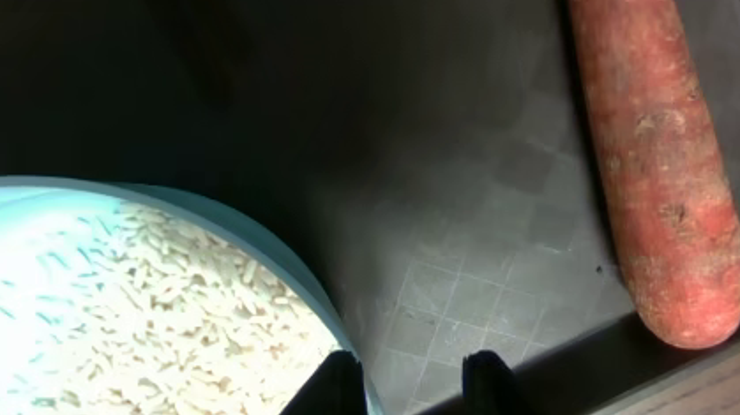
Query: Point 52,343 — depth? I need it in cm. Number only.
Result: 14.3
Query: So how far is point 574,294 from point 574,232? I need it in cm. Number only.
Result: 1.7
Query: How far into the scene is point 627,6, counting from the camera? I need it in cm. Number only.
Result: 11.3
Query: what depth is point 574,232 at
I need it in cm. Number only.
Result: 14.5
